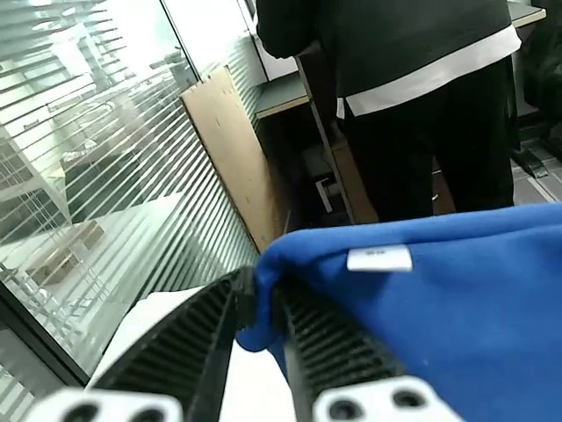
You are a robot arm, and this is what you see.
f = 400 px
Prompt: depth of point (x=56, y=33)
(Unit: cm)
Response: 88.6cm

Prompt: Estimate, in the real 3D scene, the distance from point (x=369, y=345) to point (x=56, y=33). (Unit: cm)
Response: 104.0cm

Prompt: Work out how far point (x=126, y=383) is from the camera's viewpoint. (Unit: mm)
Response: 81mm

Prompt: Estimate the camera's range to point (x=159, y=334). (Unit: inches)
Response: 3.8in

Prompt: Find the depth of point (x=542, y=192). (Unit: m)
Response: 1.871m

